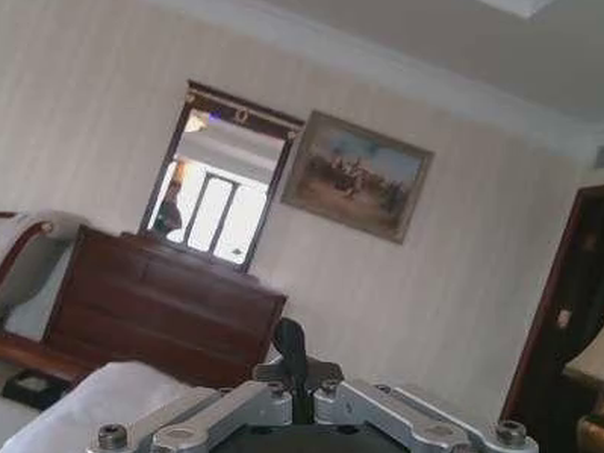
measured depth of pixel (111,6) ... 361 centimetres
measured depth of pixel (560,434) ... 363 centimetres
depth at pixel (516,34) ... 310 centimetres
